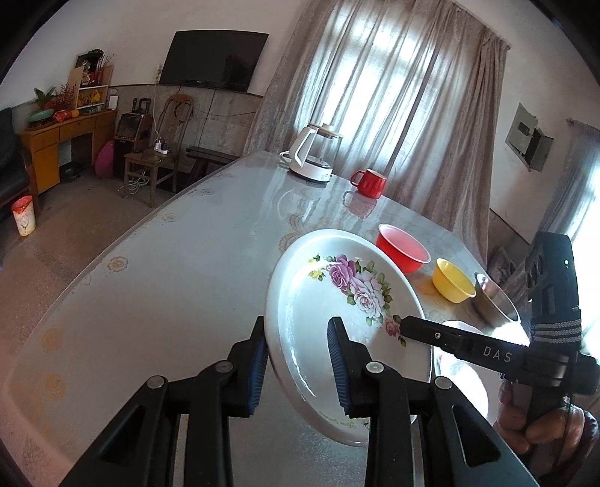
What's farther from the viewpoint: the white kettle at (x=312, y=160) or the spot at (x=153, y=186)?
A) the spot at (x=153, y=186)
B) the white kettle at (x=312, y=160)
A
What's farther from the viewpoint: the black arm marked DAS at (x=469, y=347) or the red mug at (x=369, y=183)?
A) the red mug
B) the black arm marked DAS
A
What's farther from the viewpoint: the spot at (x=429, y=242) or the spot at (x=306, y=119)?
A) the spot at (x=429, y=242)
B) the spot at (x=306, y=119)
B
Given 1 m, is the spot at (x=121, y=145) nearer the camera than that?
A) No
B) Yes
A
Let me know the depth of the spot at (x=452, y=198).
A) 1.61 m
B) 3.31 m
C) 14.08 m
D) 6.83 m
A
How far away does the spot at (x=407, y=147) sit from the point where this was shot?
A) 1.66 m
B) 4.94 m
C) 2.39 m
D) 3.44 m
A
